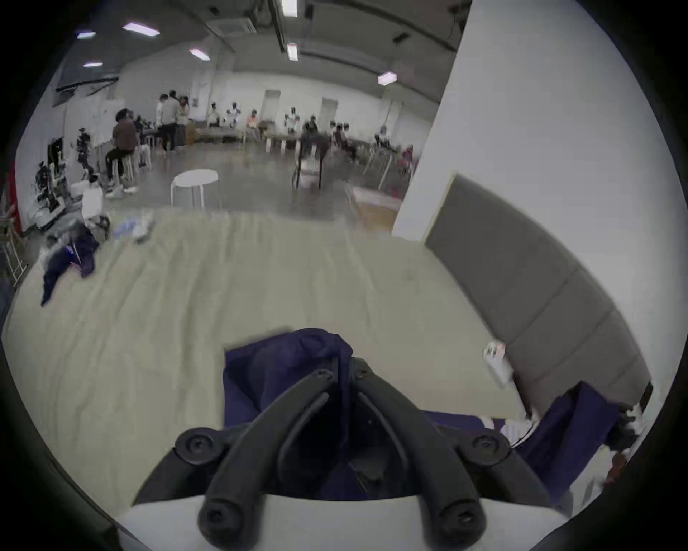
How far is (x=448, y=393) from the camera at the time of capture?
1.240 feet

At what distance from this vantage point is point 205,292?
0.404m

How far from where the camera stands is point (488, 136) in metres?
0.632

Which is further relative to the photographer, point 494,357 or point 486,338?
point 486,338

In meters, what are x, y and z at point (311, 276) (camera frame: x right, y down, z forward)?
(-0.092, 0.000, 0.554)

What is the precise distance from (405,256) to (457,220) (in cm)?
28.3

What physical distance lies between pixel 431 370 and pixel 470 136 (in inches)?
41.69

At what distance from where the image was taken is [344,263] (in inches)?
25.54

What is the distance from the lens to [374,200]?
3.015 meters

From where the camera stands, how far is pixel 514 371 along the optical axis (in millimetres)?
464

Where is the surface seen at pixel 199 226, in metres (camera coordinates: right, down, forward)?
(-0.506, -0.172, 0.580)

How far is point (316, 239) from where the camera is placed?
71.3cm

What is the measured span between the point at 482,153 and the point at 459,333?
799 millimetres

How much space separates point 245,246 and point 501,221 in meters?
0.854

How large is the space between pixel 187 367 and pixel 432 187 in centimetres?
129.5

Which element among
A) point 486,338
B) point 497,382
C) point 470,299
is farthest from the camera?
point 470,299

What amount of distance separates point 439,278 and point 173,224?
1037 mm

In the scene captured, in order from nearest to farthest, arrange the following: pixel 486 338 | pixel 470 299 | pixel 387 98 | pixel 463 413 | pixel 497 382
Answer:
pixel 463 413 < pixel 497 382 < pixel 486 338 < pixel 470 299 < pixel 387 98

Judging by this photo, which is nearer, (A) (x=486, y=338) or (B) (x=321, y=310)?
(B) (x=321, y=310)

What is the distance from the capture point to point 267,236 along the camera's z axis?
643 millimetres

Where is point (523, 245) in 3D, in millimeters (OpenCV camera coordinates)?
(566, -96, 479)

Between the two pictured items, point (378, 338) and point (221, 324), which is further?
point (378, 338)

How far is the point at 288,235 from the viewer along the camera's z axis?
68.5cm
